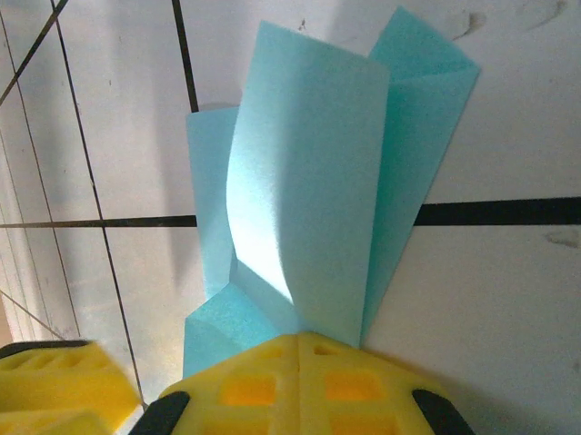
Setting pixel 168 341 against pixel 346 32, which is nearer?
pixel 346 32

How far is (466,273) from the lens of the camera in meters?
0.062

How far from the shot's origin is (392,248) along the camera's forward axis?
0.070m

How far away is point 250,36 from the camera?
8.5 centimetres

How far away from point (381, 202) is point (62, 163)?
0.669 feet

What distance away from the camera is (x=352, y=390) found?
71 mm

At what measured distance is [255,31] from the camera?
0.084 meters

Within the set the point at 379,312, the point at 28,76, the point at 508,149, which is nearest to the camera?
the point at 508,149

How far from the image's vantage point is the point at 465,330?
6.4cm

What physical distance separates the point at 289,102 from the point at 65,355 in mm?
134

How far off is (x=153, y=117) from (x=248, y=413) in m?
0.102

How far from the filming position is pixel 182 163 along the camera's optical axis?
117mm

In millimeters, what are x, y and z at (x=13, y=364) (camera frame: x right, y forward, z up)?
(-108, 137, -57)

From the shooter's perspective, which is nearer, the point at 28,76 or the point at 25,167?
the point at 28,76

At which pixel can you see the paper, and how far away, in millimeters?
(307, 182), 76 millimeters

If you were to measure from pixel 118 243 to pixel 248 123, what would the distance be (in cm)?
11.5

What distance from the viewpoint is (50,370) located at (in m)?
0.130

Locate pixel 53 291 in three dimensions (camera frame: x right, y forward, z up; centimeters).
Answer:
(-19.5, 29.1, -6.1)
